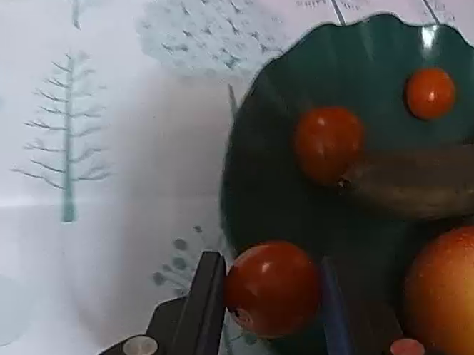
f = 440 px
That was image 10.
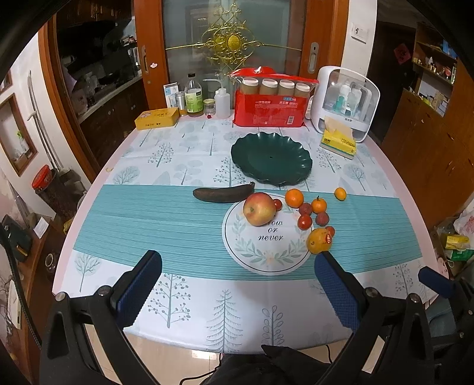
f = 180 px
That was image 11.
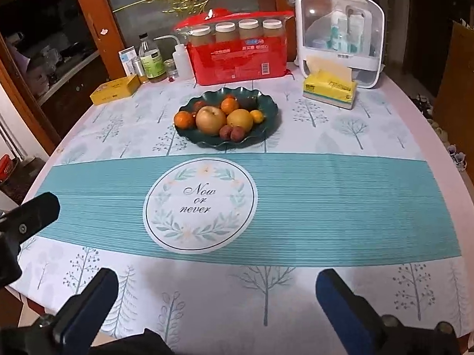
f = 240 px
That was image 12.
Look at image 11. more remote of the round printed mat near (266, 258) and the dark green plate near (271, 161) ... dark green plate
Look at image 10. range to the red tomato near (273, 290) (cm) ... 10.9
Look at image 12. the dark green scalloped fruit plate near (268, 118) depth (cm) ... 49.1
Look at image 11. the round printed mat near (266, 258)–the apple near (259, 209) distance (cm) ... 9.8
